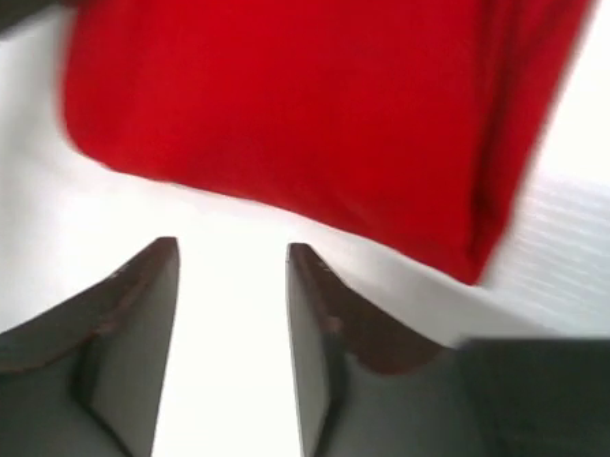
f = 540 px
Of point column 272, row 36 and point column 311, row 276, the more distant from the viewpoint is point column 272, row 36.
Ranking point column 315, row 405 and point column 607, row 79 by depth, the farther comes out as point column 607, row 79.
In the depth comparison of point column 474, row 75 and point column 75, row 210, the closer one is point column 474, row 75.
